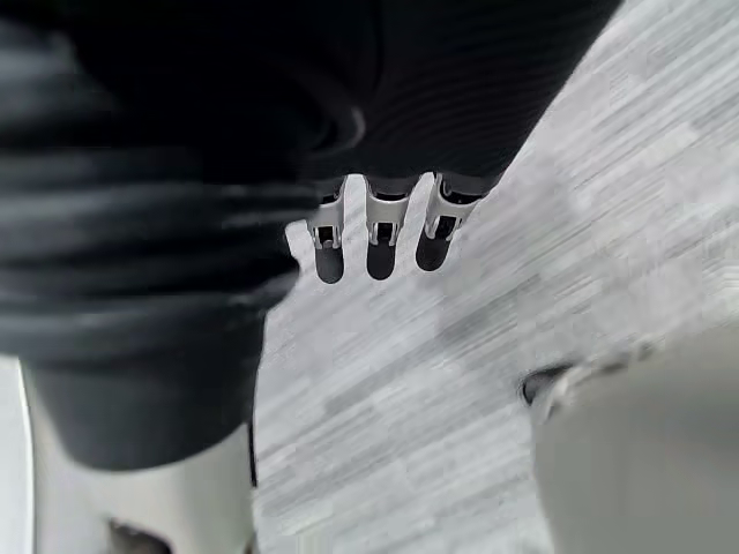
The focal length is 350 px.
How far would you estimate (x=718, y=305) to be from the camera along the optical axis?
43.1cm

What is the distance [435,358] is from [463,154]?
527 mm

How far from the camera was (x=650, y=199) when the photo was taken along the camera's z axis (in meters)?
0.466

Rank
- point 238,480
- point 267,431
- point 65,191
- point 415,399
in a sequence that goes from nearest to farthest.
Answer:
point 65,191, point 238,480, point 415,399, point 267,431

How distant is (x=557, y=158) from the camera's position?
1.689 ft

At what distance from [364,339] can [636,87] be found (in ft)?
1.802

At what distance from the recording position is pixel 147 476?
0.184ft

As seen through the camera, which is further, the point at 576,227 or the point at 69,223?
the point at 576,227

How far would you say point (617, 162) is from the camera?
0.483 m

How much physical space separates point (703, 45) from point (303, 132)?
693mm

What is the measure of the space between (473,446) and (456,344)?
15.6 cm

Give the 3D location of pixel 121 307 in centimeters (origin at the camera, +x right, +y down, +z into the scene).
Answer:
(-3.2, 0.2, 4.6)

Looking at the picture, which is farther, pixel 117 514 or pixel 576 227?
pixel 576 227

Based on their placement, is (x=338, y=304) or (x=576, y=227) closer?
(x=576, y=227)

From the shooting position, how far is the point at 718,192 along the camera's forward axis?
43.6 cm

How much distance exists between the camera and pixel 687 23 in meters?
0.461

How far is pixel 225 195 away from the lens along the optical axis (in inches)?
1.89

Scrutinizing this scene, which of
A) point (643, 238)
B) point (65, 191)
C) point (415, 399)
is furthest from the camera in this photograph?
point (415, 399)

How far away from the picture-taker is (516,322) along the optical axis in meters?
0.522

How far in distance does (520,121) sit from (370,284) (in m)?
0.560

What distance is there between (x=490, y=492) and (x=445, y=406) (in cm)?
13.6

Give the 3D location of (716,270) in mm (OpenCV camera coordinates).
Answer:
(451, -25, 434)

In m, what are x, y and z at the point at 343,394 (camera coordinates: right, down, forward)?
(-0.030, 0.189, 0.632)
